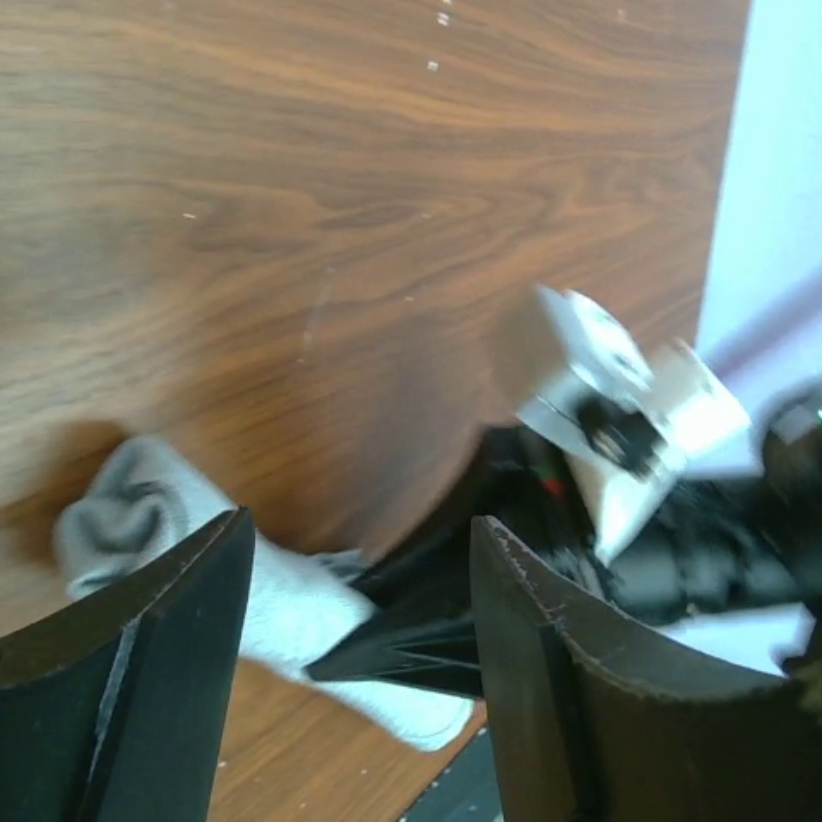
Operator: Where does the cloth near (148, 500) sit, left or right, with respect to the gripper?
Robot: For the cloth near (148, 500), it's left.
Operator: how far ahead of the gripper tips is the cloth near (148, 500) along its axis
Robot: 0.034 m or so.
